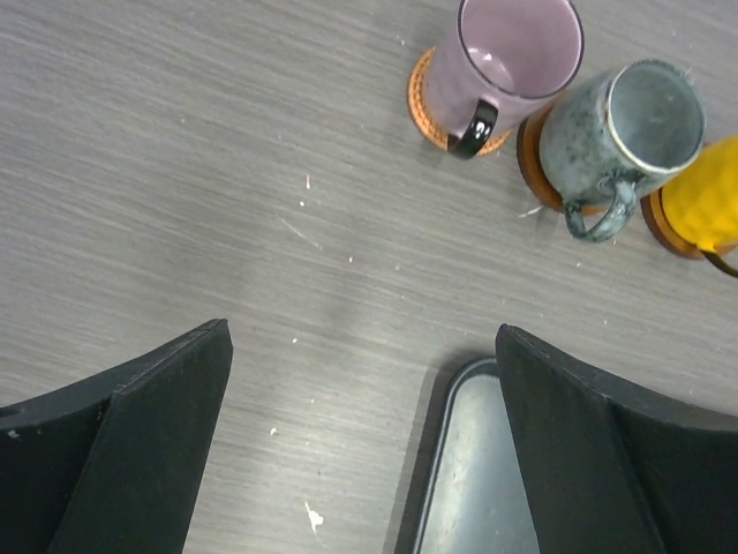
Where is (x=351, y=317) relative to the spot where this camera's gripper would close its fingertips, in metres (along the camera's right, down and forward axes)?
(-0.011, 0.012, 0.189)

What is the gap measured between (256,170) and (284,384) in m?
0.159

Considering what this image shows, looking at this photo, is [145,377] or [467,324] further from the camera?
[467,324]

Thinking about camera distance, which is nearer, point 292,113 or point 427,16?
point 292,113

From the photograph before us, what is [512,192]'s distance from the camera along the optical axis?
37.6 centimetres

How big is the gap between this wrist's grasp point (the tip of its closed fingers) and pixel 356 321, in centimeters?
19.0

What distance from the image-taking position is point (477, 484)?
13.54 inches

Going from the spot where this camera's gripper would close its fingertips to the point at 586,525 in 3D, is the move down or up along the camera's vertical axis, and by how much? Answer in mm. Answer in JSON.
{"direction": "down", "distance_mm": 32}

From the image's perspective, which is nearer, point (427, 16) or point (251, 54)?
point (251, 54)

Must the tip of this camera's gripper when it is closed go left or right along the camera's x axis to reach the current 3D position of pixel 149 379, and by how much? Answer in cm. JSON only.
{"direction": "left", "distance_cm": 4.4}

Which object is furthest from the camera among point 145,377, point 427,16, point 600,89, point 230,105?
point 427,16

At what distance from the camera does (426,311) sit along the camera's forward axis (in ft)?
1.151

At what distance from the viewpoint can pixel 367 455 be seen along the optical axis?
1.084 feet

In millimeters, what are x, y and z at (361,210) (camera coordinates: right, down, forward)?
(-6, -53, 348)

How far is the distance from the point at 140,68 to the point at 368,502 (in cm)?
35.7

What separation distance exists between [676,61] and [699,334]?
0.257 metres

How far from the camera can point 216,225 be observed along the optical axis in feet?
1.067

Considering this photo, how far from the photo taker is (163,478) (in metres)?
0.100

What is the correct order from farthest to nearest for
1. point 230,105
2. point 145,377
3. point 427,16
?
1. point 427,16
2. point 230,105
3. point 145,377

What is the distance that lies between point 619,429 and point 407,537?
0.303 meters

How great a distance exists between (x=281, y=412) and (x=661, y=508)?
0.927 feet

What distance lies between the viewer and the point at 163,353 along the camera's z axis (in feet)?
0.359

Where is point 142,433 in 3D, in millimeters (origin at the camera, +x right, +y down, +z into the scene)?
(-46, 31, 91)

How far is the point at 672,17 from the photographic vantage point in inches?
16.88

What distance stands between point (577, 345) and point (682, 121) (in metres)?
0.184

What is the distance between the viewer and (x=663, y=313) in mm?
395

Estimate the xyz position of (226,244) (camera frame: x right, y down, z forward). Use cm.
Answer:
(-10.3, -2.5, 32.6)
